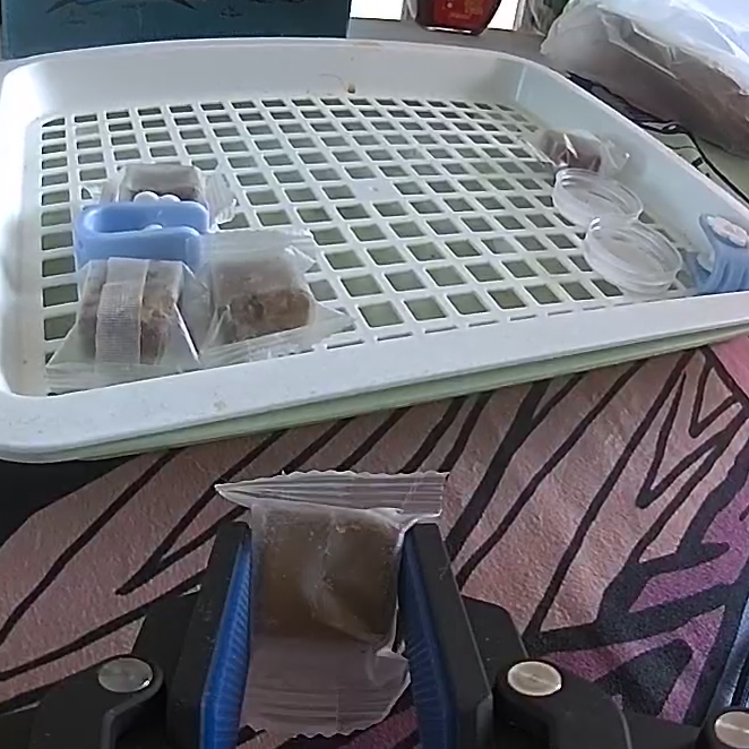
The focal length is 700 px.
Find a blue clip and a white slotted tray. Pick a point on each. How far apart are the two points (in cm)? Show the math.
Blue clip: pixel (106, 230), depth ≈ 20.8 cm
White slotted tray: pixel (396, 154), depth ≈ 30.7 cm
Gap in the image plane ≈ 11.5 cm
Depth gap = 30.7 − 20.8 = 9.9 cm
Straight-line distance = √(gap in the image plane² + depth gap²) = √(11.5² + 9.9²) = 15.2 cm
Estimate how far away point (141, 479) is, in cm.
17.3
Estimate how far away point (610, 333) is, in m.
0.18
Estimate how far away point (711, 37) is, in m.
0.43
